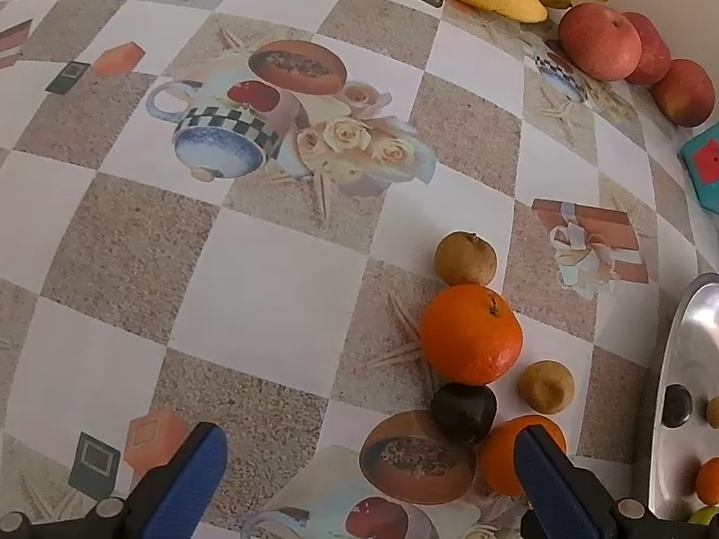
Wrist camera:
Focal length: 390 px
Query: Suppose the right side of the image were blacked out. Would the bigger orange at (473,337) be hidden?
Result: yes
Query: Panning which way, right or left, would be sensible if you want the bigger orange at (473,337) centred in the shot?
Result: right
